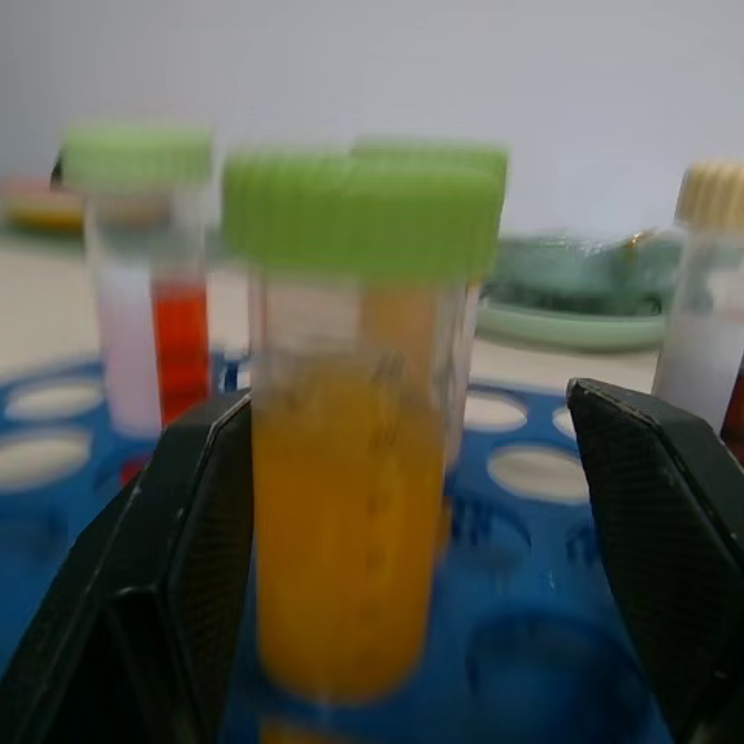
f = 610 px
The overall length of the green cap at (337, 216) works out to 3.2 cm.
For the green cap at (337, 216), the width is 1.3 cm.
